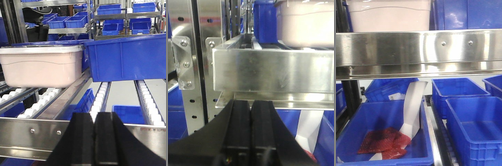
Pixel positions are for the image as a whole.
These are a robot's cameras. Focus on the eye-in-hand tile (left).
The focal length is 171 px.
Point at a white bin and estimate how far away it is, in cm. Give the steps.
Location: (40, 66)
Opposite edges: (1, 66), (81, 66)
Span in pixels = 81 - 1 = 80 px
True span ≈ 29.5 cm
Distance from the camera = focal length * true span / span in pixels = 171 * 29.5 / 80 = 63.1 cm
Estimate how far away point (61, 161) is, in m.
0.071
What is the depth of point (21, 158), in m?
0.366
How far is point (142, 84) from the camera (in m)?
0.651
